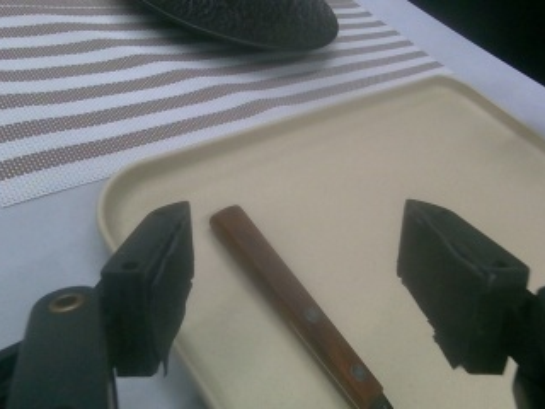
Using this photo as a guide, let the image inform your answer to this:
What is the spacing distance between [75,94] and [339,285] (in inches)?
7.03

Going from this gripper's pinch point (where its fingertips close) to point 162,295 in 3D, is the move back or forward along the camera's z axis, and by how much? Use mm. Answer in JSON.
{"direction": "back", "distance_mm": 39}

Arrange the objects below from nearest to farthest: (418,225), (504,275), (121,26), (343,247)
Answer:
(504,275), (418,225), (343,247), (121,26)

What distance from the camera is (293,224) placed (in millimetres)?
193

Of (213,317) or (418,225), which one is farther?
(213,317)

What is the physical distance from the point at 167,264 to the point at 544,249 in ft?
0.89

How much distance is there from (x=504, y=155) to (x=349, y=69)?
15.6 centimetres

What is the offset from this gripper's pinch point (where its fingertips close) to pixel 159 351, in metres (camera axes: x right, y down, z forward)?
(-0.028, 0.021, -0.043)

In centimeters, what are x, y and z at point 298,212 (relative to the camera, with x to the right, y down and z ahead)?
(1.4, 0.4, 20.0)

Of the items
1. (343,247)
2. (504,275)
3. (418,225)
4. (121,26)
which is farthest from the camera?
(121,26)

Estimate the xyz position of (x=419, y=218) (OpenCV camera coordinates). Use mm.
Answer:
(36, 4, 93)

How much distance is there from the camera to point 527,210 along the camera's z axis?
279 mm

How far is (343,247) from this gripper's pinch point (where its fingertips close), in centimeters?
8.7

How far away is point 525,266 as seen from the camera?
0.07m

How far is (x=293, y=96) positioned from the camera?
0.28 metres

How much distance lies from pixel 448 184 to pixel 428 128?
6.8cm

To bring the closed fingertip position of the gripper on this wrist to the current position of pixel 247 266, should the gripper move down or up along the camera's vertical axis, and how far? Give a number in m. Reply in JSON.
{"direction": "down", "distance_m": 0.020}

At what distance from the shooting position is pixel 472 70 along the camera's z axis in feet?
1.49

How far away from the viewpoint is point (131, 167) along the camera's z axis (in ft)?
0.56

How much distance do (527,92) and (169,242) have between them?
53.2 cm

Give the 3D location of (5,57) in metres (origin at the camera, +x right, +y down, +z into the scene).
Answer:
(-0.155, -0.086, 0.208)

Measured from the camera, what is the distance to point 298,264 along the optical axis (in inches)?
6.98

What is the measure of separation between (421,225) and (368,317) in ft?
0.31

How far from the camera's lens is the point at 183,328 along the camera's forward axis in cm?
13.9

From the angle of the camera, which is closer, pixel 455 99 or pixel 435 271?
pixel 435 271

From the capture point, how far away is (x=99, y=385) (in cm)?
4.7

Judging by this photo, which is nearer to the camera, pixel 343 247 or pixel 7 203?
pixel 7 203
